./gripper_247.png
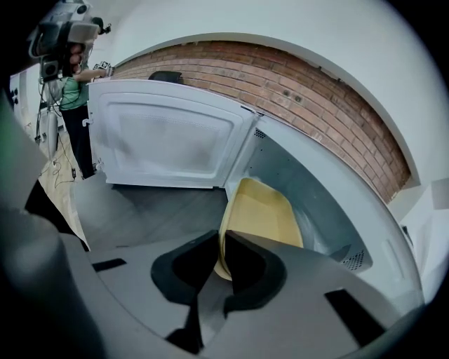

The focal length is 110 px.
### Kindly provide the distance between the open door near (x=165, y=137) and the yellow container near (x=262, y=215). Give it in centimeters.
26.3

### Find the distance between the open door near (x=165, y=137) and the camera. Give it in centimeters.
20.9

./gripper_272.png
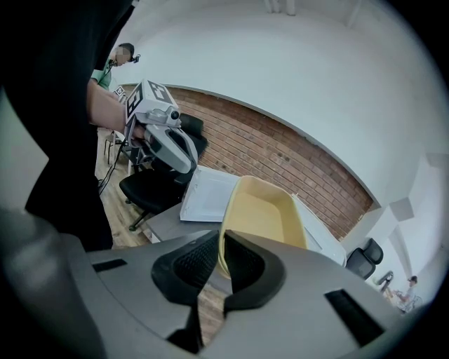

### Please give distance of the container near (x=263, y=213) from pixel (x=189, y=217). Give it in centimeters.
32.3

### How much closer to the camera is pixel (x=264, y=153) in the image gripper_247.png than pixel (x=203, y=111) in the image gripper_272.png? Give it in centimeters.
67.1

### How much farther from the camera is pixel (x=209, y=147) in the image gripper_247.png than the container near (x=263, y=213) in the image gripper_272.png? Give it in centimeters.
7.1

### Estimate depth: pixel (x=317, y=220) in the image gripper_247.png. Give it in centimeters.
26.4

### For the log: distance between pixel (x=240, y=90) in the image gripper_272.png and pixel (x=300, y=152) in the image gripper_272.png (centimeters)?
70.0

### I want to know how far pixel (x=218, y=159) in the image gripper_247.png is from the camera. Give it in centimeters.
29.0

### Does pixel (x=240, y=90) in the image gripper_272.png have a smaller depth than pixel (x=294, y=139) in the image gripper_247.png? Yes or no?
No

